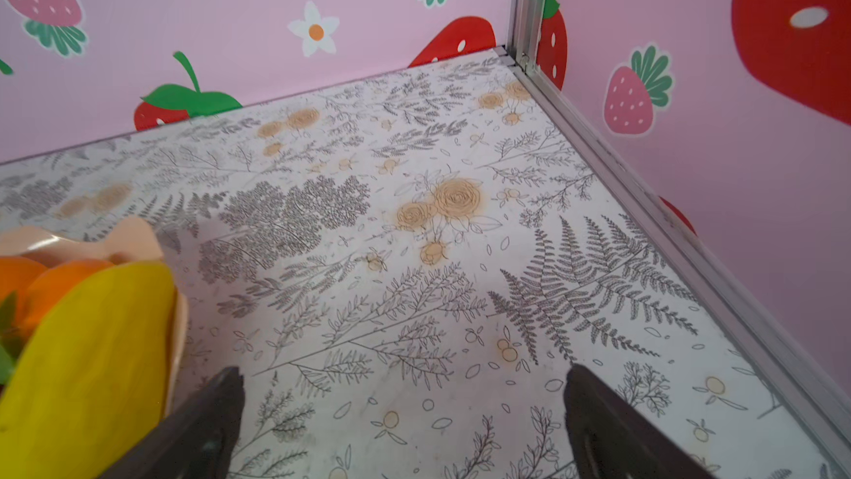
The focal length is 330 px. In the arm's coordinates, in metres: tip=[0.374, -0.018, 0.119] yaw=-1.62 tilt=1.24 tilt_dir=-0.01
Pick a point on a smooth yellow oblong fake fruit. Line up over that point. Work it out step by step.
Smooth yellow oblong fake fruit: at (82, 401)
Where the gripper would land: (427, 457)
Error right in the image ≈ -0.129 m
Error up in the image ≈ 0.008 m
Image right, in the arm's axes = (cos(yaw), sin(yaw)) = (cos(-1.62), sin(-1.62)) = (-0.049, -0.999)
Image up, in the arm's axes = (-sin(yaw), cos(yaw)) = (0.999, -0.049)
Move = error right · image right + error up · image up = -0.129 · (-0.049, -0.999) + 0.008 · (0.999, -0.049) = (0.014, 0.128) m
Target = tip + move = (0.374, -0.018) + (0.014, 0.128) = (0.388, 0.110) m
Distance to move = √(0.014² + 0.128²) = 0.129 m
Lined up to begin with (within 0.02 m)? 0.129 ≥ 0.02, so no
